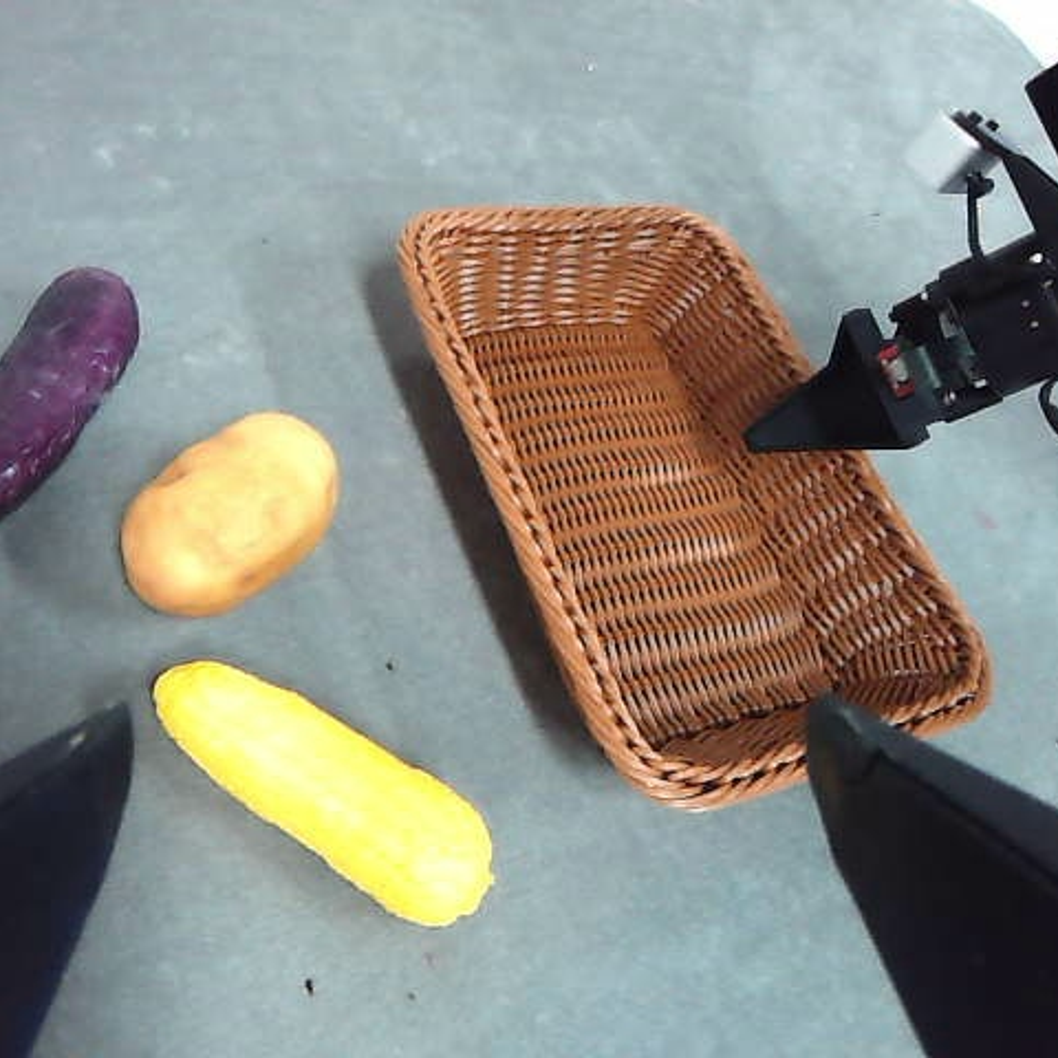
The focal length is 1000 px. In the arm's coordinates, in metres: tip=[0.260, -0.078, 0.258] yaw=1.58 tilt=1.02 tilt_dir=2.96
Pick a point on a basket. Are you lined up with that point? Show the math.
Basket: at (717, 585)
Spot straight below the gripper: (251, 1051)
Offset right in the image ≈ 0.192 m
Offset up in the image ≈ 0.205 m
Image right, in the arm's axes = (cos(yaw), sin(yaw)) = (cos(1.58), sin(1.58)) = (-0.009, 1.000)
Image up, in the arm's axes = (-sin(yaw), cos(yaw)) = (-1.000, -0.009)
Move = offset right × image right + offset up × image up = 0.192 × (-0.009, 1.000) + 0.205 × (-1.000, -0.009) = (-0.207, 0.190) m
Target = tip + move = (0.260, -0.078) + (-0.207, 0.190) = (0.053, 0.112) m
Length of the move = √((-0.207)² + 0.190²) = 0.281 m
Lined up (within 0.02 m)? 0.281 ≥ 0.02, so no
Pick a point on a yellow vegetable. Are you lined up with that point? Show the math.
Yellow vegetable: at (391, 825)
Spot straight below the gripper: (251, 1051)
Offset right in the image ≈ 0.033 m
Offset up in the image ≈ 0.061 m
Image right, in the arm's axes = (cos(yaw), sin(yaw)) = (cos(1.58), sin(1.58)) = (-0.009, 1.000)
Image up, in the arm's axes = (-sin(yaw), cos(yaw)) = (-1.000, -0.009)
Move = offset right × image right + offset up × image up = 0.033 × (-0.009, 1.000) + 0.061 × (-1.000, -0.009) = (-0.061, 0.032) m
Target = tip + move = (0.260, -0.078) + (-0.061, 0.032) = (0.199, -0.046) m
Length of the move = √((-0.061)² + 0.032²) = 0.069 m
Lined up (within 0.02 m)? 0.069 ≥ 0.02, so no
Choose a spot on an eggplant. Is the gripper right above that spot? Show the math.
Eggplant: at (71, 351)
Spot straight below the gripper: (251, 1051)
Offset right in the image ≈ -0.108 m
Offset up in the image ≈ 0.239 m
Image right, in the arm's axes = (cos(yaw), sin(yaw)) = (cos(1.58), sin(1.58)) = (-0.009, 1.000)
Image up, in the arm's axes = (-sin(yaw), cos(yaw)) = (-1.000, -0.009)
Move = offset right × image right + offset up × image up = -0.108 × (-0.009, 1.000) + 0.239 × (-1.000, -0.009) = (-0.238, -0.110) m
Target = tip + move = (0.260, -0.078) + (-0.238, -0.110) = (0.022, -0.188) m
Length of the move = √((-0.238)² + (-0.110)²) = 0.262 m
Lined up (within 0.02 m)? 0.262 ≥ 0.02, so no
